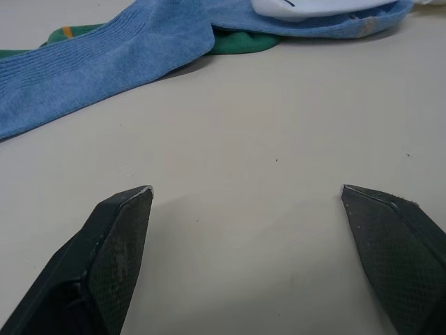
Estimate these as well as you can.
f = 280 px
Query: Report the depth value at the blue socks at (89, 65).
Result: 19.1 cm
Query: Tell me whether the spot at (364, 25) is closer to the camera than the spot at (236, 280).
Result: no
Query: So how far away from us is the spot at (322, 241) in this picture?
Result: 9.8 cm
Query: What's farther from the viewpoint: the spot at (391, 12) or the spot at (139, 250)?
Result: the spot at (391, 12)
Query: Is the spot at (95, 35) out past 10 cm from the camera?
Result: yes
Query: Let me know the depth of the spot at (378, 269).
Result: 7.5 cm
